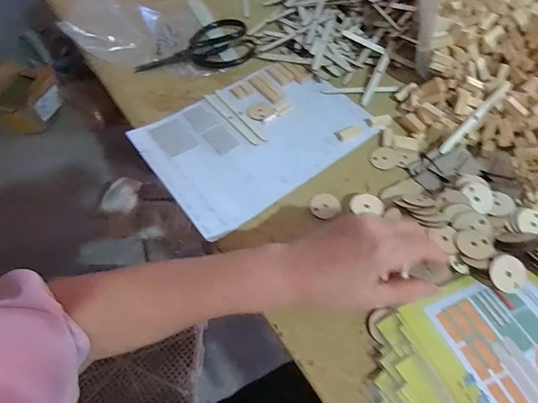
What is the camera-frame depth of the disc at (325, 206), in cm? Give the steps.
Opposite edges: (308, 206), (341, 206)
Actual size parallel to the image plane ≈ 3.7 cm
Size in pixels = 341 − 308 = 33 px
Focal length ≈ 380 px
Depth = focal length × actual size ÷ size in pixels = 380 × 3.7 ÷ 33 = 42.6 cm
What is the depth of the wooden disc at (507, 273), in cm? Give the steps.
Opposite edges: (507, 254), (507, 293)
Actual size parallel to the image plane ≈ 3.7 cm
Size in pixels = 293 − 254 = 39 px
Depth = focal length × actual size ÷ size in pixels = 380 × 3.7 ÷ 39 = 36.1 cm
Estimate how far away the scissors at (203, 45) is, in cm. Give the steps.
Opposite edges: (138, 72), (250, 35)
Actual size parallel to the image plane ≈ 18.4 cm
Size in pixels = √((250 − 138)² + (72 − 35)²) = 118 px
Depth = focal length × actual size ÷ size in pixels = 380 × 18.4 ÷ 118 = 59.3 cm
